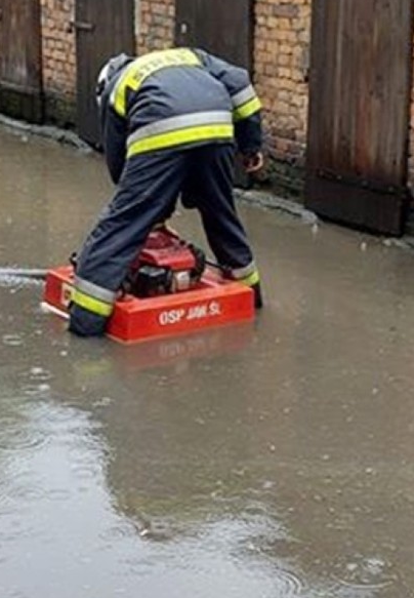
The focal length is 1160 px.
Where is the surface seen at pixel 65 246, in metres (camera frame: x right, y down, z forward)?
(-0.91, -0.34, 7.48)

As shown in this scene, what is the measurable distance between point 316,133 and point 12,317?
287cm

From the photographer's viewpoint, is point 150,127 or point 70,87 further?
point 70,87

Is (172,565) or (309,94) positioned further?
(309,94)

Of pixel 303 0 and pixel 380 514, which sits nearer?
pixel 380 514

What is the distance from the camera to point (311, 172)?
8.15 m

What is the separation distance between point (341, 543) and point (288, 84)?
505cm

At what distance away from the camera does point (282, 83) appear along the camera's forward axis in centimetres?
838

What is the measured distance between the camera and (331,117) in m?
7.86

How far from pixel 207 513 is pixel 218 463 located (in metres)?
0.41

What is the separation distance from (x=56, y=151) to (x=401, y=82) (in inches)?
164

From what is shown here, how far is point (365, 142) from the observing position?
301 inches

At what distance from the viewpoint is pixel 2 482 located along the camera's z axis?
14.1 ft

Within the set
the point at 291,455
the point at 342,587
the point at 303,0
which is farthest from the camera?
the point at 303,0

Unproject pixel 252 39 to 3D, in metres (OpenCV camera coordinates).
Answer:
(0.34, -1.92, 8.53)

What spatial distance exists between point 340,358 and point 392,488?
4.63 ft

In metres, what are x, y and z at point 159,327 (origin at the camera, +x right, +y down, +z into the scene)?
(-0.23, 0.14, 5.74)

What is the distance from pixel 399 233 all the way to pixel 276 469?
3.51m

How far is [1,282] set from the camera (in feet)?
22.1

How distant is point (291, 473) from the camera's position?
172 inches

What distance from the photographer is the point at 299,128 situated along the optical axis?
8327 mm

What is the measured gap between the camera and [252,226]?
26.4 feet

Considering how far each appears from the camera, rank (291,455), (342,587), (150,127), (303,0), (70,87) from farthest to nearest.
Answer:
(70,87) → (303,0) → (150,127) → (291,455) → (342,587)
